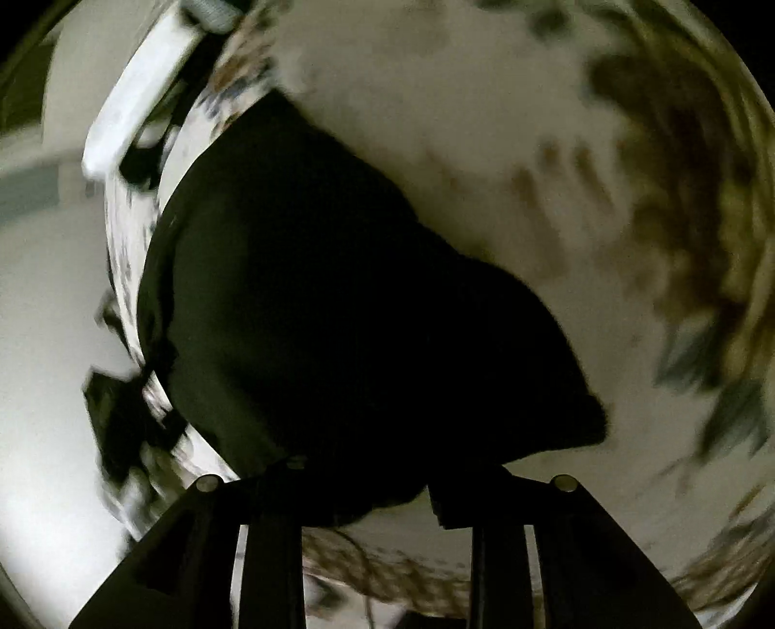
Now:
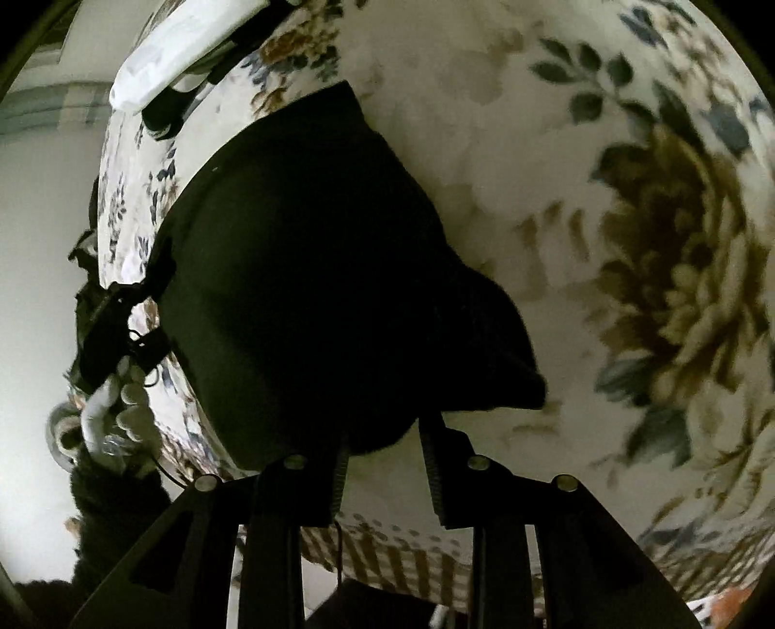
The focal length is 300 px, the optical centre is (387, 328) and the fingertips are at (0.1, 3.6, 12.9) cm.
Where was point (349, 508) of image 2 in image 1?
[390, 544]
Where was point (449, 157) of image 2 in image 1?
[407, 129]
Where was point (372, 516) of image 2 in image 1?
[415, 552]
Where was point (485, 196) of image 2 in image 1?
[459, 160]
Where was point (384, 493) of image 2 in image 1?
[421, 529]
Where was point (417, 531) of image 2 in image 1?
[462, 562]
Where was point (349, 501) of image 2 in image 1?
[390, 538]
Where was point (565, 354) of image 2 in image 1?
[609, 343]
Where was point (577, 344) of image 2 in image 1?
[624, 325]
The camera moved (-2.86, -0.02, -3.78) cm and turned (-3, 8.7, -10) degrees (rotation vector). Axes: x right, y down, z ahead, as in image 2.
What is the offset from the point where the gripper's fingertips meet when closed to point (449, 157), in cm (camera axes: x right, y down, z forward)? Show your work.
Same point in image 1: (407, 129)
Lens distortion: large, but it mostly cancels out here
Corrected for the turn = (407, 129) rotated by (3, -8.7, 10) degrees = (398, 110)
Shift in x = 398 - 449 = -51 px
Pixels from centre = 398 - 387 = 11 px
Depth = (focal length × move right - pixels from centre × move ahead) / shift = (300 × (-2.86) - 11 × (-3.78)) / (-51) = (-858 - (-41.58)) / (-51) = -816.42 / (-51) = 16.0 cm
Right of the camera ≈ 3.8 cm
Down from the camera ≈ -10.5 cm
From the fingertips = (right, down, depth) - fingertips = (3.8, -10.5, 16.0) - (0.1, 3.6, 12.9) = (3.7, -14.1, 3.1) cm
Would closing now pinch that exact spot? no
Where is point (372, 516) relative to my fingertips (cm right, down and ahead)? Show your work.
Same point in image 1: (415, 552)
Lens distortion: large, but it mostly cancels out here
Corrected for the turn = (415, 552) rotated by (3, -8.7, 10) degrees = (333, 527)
Shift in x = 333 - 372 = -39 px
Pixels from centre = 333 - 387 = -54 px
Depth = (focal length × move right - pixels from centre × move ahead) / shift = (300 × (-2.86) - (-54) × (-3.78)) / (-39) = (-858 - 204.12) / (-39) = -1062.12 / (-39) = 27.2 cm
Right of the camera ≈ -1.6 cm
Down from the camera ≈ 20.0 cm
From the fingertips = (right, down, depth) - fingertips = (-1.6, 20.0, 27.2) - (0.1, 3.6, 12.9) = (-1.7, 16.4, 14.3) cm
Would closing now pinch that exact spot? no
